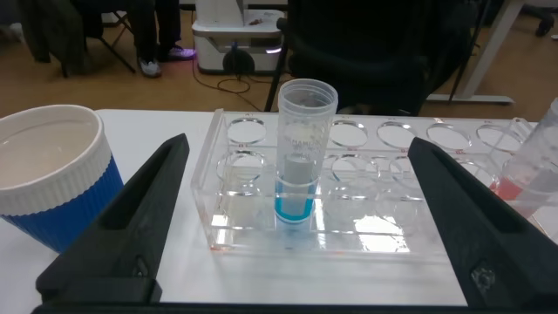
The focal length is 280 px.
Sweeping the blue-and-white paper cup at column 61, row 181 closer to the emptied test tube at column 307, row 95: fingers go on which side of the blue-and-white paper cup at column 61, row 181, right or left, in the camera view? Left.
Suppose the robot spins its wrist half a turn around the camera's viewing axis. Would the blue-and-white paper cup at column 61, row 181 then appear left or right of the emptied test tube at column 307, row 95? Right.
Does a band rising from the image's bottom edge touch the emptied test tube at column 307, row 95 before it touches the blue-and-white paper cup at column 61, row 181? No.
